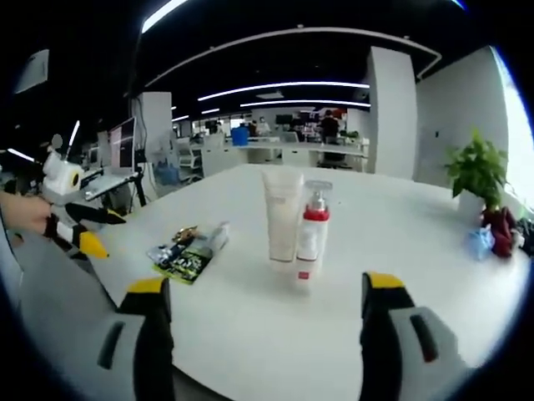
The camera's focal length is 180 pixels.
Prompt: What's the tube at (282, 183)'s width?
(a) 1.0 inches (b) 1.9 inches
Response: b

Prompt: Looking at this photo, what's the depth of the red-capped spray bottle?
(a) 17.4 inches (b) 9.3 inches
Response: b

